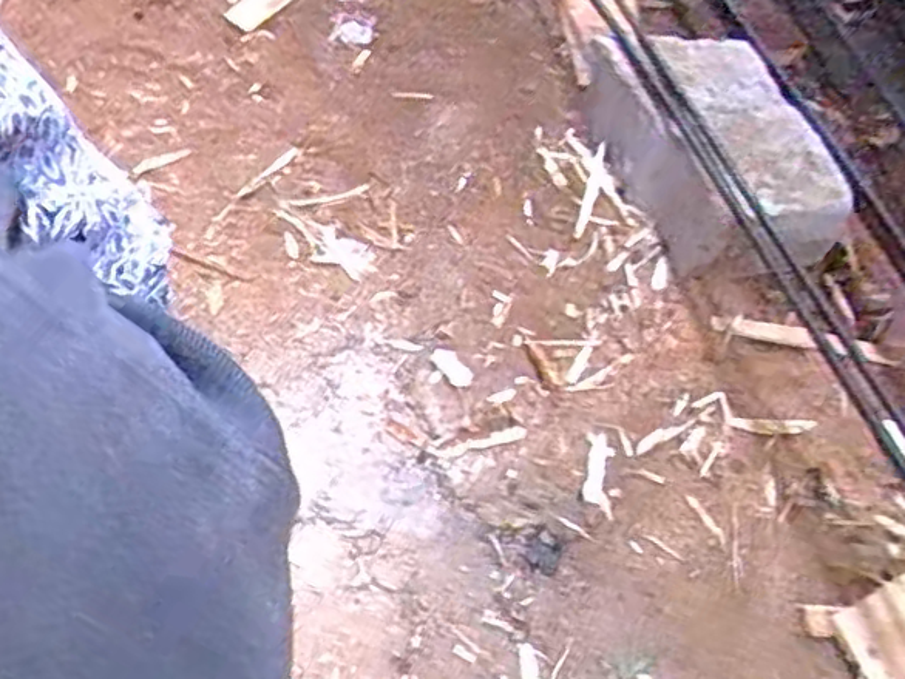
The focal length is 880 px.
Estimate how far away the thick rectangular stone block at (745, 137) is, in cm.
69.9
